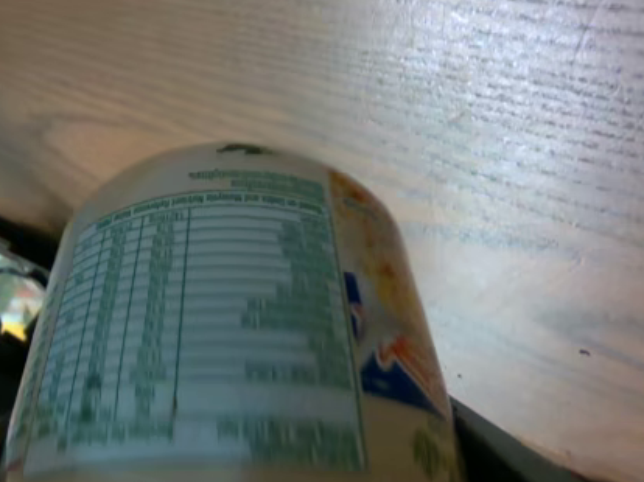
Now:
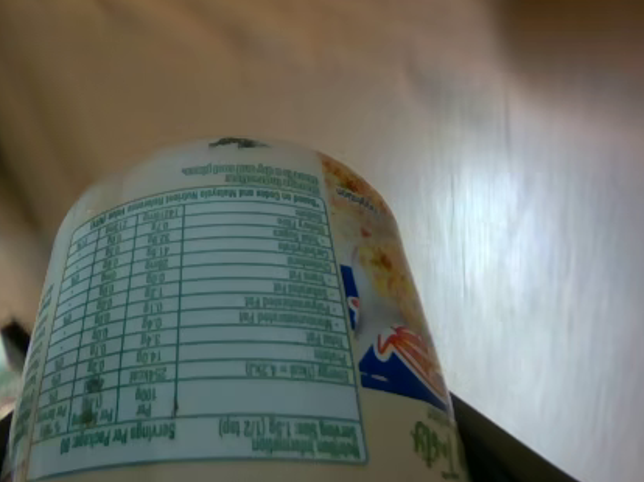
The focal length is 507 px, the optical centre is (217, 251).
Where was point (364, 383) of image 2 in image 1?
on the gripper
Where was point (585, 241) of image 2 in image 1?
out of view
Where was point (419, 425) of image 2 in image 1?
on the gripper
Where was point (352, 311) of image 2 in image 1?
on the gripper
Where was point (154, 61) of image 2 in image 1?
out of view
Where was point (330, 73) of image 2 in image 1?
out of view
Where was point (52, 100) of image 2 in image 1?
out of view
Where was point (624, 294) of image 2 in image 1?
out of view
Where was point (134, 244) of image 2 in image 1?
moved
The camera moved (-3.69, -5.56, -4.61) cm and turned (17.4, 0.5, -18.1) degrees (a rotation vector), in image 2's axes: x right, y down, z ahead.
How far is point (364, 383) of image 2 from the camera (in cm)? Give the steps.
Match in image 1: it moves with the camera, so can't triangulate
Depth by eye ≈ 6.3 cm
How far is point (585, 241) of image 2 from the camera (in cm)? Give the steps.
Match in image 1: out of view, so can't triangulate
Depth by eye ≈ 14.7 cm
